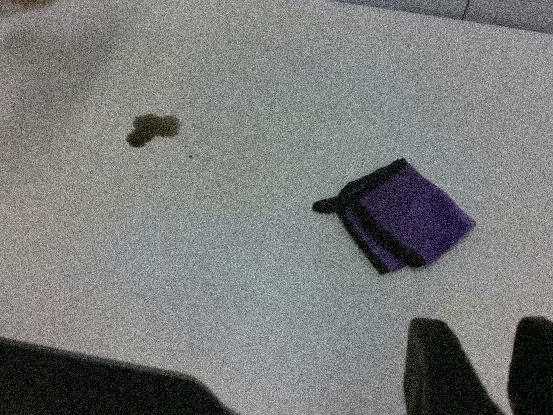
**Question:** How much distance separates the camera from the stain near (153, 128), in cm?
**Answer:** 62.1 centimetres

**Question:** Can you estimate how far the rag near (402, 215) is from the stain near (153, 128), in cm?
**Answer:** 30.3 centimetres

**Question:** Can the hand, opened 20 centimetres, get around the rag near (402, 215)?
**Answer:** Yes

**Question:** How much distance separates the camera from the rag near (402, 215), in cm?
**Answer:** 54.9 centimetres

